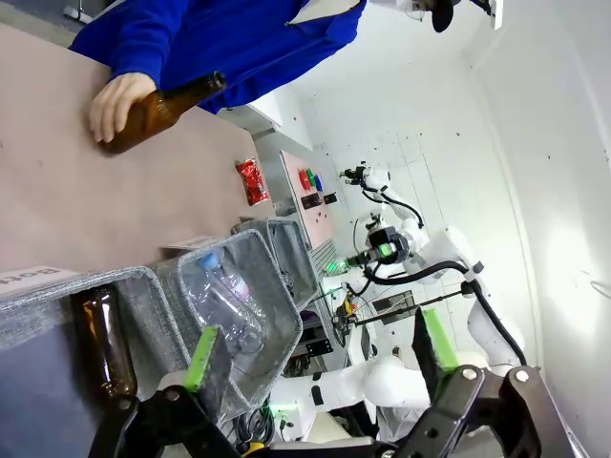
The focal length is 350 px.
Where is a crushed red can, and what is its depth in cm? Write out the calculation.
Location: (246, 167)
Edges: (244, 159), (260, 202)
Span in the image = √((260 − 244)² + (202 − 159)²) = 46 px
Real span ≈ 12.2 cm
Distance from the camera = focal length × real span / span in the image = 350 × 12.2 / 46 = 92.8 cm
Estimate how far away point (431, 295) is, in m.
3.15
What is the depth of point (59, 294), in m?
0.23
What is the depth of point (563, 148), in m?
1.85
